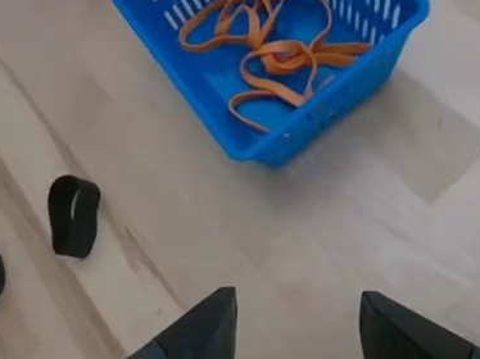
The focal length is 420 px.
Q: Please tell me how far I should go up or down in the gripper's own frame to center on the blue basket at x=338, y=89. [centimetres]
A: 5.1 cm up
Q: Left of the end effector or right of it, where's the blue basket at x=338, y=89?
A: right
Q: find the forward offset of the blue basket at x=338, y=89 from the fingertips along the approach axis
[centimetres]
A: approx. 10.4 cm
